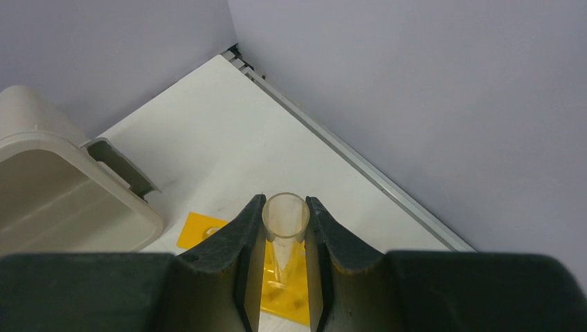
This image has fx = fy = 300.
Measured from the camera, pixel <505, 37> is 8.8 inches away.
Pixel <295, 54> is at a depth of 17.8 inches.
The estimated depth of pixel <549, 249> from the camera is 13.0 inches.
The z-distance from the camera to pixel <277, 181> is 17.1 inches.
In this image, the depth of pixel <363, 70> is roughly 14.5 inches.
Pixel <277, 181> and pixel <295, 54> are 7.6 inches apart.
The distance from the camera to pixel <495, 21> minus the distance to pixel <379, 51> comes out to -4.2 inches.
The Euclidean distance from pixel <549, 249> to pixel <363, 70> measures 11.5 inches.
